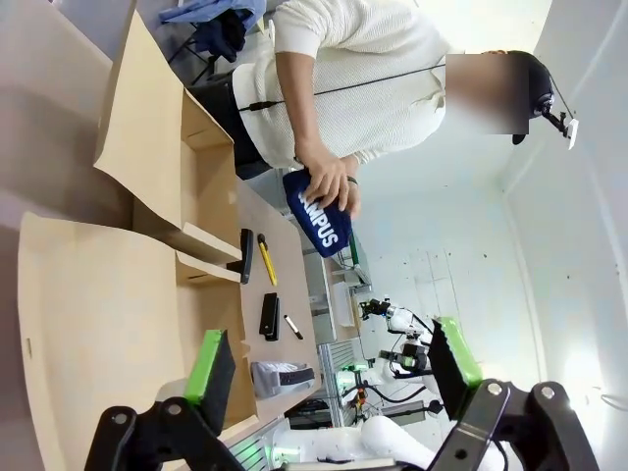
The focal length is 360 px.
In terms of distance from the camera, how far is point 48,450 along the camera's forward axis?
174 mm

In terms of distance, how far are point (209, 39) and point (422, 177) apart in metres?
2.599

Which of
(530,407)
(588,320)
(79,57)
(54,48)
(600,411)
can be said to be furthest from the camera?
(588,320)

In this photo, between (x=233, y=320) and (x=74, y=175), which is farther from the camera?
(x=233, y=320)

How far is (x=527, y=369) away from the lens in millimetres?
3006

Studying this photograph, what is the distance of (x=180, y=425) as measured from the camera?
85 mm

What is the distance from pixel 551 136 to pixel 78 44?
3343 millimetres

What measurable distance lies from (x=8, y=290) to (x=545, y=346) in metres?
3.905

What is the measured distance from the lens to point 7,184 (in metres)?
0.255

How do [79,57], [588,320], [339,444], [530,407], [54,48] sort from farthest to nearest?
[588,320] > [339,444] > [79,57] > [54,48] > [530,407]

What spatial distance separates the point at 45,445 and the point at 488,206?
4219 millimetres

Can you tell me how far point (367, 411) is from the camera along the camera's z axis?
95.99 inches

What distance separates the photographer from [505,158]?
3.442m

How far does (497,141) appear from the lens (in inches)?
126.55

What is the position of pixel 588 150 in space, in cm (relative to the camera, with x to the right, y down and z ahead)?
(209.0, -68.6, 207.9)

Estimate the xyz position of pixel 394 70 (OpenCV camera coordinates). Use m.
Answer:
(0.193, -0.406, 0.769)

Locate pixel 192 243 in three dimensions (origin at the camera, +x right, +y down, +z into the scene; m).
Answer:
(-0.168, 0.004, 0.476)

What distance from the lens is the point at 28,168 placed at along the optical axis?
11.28 inches

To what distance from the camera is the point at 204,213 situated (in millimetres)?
634

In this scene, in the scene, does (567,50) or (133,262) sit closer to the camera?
(133,262)

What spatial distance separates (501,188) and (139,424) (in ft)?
14.400

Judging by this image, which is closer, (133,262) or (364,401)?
(133,262)

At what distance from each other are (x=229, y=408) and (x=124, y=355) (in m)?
0.295
